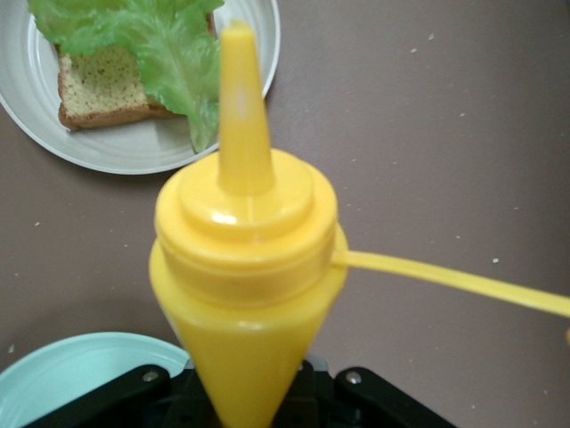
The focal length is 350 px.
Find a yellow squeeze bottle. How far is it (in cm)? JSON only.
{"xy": [246, 280], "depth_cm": 7.0}
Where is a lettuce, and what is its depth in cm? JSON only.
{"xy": [165, 33], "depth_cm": 22.2}
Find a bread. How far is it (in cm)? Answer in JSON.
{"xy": [100, 88], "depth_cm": 23.6}
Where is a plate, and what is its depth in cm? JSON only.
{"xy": [149, 146], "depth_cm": 24.9}
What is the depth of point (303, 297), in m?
0.079
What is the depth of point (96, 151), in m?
0.242
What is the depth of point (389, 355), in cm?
26.6
